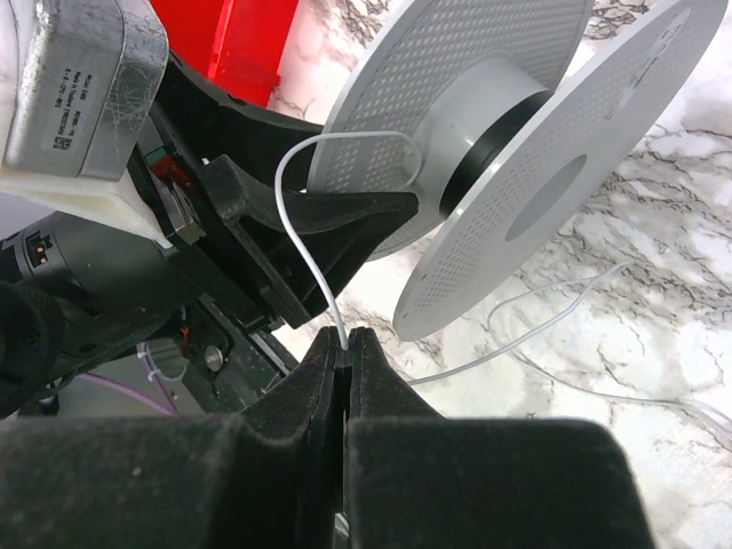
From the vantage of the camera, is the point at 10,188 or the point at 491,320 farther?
the point at 491,320

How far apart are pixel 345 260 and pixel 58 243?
0.383ft

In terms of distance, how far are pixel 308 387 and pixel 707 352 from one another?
0.946ft

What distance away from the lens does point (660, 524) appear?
29.7 centimetres

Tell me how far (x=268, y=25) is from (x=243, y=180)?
33.3 centimetres

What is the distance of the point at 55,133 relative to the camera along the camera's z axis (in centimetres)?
10.2

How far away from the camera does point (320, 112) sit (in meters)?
0.42

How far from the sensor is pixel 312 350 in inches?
4.59

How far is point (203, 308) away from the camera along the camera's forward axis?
52.9cm

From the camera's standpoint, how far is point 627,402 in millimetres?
301

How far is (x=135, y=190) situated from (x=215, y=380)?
43.9 cm

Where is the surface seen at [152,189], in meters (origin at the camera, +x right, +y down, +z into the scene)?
(-0.068, -0.027, 0.140)

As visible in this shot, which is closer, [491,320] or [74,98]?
[74,98]

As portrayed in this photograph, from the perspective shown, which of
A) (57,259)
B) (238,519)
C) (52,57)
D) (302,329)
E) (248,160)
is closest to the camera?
(238,519)

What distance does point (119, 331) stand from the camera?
17.4cm

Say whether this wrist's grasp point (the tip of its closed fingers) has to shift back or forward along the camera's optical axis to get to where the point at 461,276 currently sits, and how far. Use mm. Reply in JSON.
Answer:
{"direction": "forward", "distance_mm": 53}

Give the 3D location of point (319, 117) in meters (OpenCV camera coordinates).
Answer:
(-0.046, -0.149, 0.417)

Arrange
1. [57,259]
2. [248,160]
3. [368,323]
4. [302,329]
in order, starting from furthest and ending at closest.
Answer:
1. [302,329]
2. [368,323]
3. [248,160]
4. [57,259]

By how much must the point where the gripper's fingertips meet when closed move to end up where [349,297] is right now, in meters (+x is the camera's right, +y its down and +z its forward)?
(-0.012, 0.000, 0.269)

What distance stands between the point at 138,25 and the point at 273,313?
0.414ft

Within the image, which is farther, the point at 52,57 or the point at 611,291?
the point at 611,291

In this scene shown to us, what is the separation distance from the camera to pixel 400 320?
0.19 m

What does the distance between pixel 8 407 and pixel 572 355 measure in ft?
1.04

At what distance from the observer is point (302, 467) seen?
48mm

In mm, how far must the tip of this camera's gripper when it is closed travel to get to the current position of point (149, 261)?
79

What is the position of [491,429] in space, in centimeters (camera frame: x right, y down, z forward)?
(0.9, 1.1, 3.3)

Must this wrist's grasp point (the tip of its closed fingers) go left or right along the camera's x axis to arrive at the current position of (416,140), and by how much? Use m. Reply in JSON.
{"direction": "right", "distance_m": 0.029}
